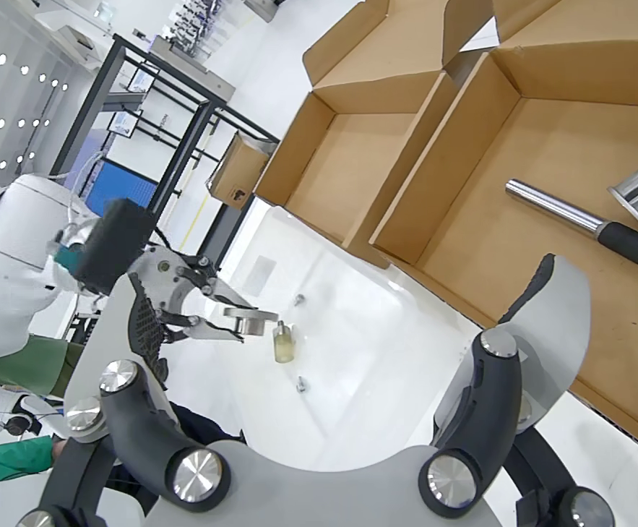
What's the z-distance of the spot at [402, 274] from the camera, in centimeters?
37.7 cm, roughly.
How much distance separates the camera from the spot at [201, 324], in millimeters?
330 mm from the camera.
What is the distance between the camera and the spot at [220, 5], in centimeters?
410.7 cm, roughly.
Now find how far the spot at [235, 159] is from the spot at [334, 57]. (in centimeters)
That's roughly 89.8 cm.
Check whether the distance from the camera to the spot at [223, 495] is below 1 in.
No.
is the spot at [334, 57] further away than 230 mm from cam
Yes.
